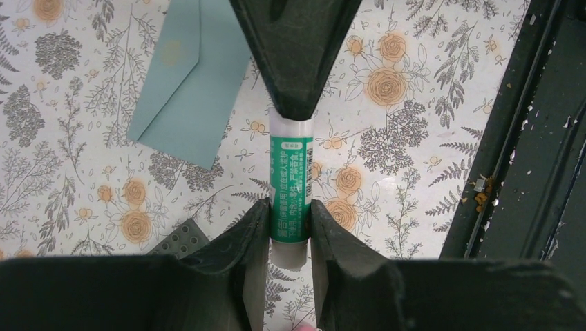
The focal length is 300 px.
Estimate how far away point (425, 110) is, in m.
0.307
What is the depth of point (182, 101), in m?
0.338
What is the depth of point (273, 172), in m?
0.130
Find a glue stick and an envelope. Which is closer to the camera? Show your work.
Glue stick: pixel (291, 132), depth ≈ 12.3 cm
Envelope: pixel (200, 60), depth ≈ 33.4 cm
Comparison: 12.3 < 33.4
Closer to the camera: glue stick
